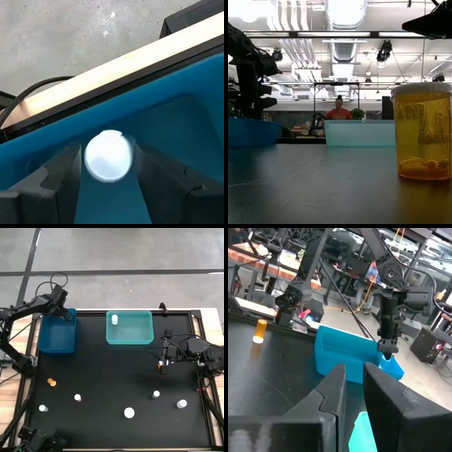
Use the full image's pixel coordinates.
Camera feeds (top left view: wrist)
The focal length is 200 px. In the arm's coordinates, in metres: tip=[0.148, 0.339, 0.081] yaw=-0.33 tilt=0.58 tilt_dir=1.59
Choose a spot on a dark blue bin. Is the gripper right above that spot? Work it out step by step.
Dark blue bin: pixel (213, 118)
Spot straight below the gripper: (110, 149)
Offset right in the picture ≈ 0.076 m
Offset up in the picture ≈ 0.024 m
Picture right, in the arm's axes = (cos(yaw), sin(yaw)) = (cos(-0.33), sin(-0.33)) = (0.946, -0.324)
Picture up, in the arm's axes = (-sin(yaw), cos(yaw)) = (0.324, 0.946)
Move = offset right * picture right + offset up * picture up = 0.076 * (0.946, -0.324) + 0.024 * (0.324, 0.946) = (0.080, -0.002) m
New position = tip + move = (0.148, 0.339) + (0.080, -0.002) = (0.228, 0.337) m
Length of the move = sqrt(0.080^2 + (-0.002)^2) = 0.080 m
Lined up (within 0.02 m)? 0.080 >= 0.02, so no
